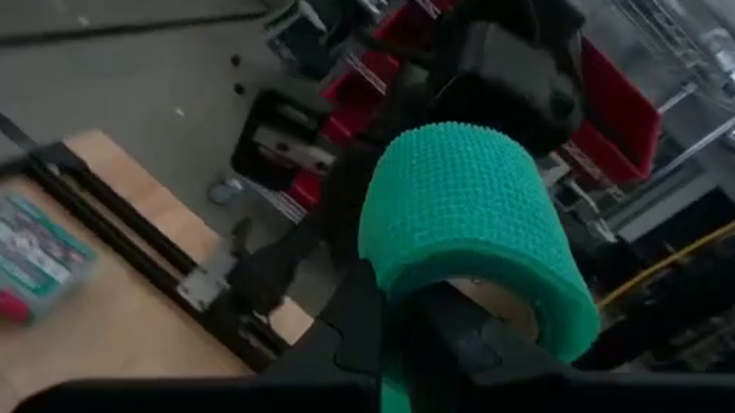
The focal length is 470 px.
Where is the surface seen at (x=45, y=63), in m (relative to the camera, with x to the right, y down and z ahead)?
(-1.408, -0.624, 1.932)

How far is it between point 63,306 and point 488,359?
65.1cm

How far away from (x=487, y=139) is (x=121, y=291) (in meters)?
0.651

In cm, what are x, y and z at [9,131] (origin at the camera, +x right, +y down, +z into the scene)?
(-128.4, -27.0, 158.2)

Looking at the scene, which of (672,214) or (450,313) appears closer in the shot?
(450,313)

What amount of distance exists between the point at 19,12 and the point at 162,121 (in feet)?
2.574

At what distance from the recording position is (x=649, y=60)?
3923mm

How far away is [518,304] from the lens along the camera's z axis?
9.6 centimetres

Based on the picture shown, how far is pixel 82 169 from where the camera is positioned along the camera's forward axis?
0.701 meters

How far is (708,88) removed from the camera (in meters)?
3.912

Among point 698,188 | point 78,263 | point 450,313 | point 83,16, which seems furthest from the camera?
point 698,188

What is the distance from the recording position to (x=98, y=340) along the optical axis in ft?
1.868

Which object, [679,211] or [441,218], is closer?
[441,218]

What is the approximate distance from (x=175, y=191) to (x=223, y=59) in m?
1.526

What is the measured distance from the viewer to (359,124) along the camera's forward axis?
1.985 metres

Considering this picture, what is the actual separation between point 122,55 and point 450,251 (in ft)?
9.057

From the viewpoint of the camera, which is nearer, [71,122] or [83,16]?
[71,122]

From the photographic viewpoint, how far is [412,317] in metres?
0.085

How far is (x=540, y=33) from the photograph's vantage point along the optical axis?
9.94 inches

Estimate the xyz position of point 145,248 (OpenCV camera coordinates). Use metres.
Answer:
(-0.343, 0.065, 0.699)

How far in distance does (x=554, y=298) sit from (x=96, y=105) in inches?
91.18

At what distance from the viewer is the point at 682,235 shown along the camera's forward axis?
496.9 centimetres

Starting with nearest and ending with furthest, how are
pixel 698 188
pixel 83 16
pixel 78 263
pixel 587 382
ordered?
pixel 587 382 < pixel 78 263 < pixel 83 16 < pixel 698 188
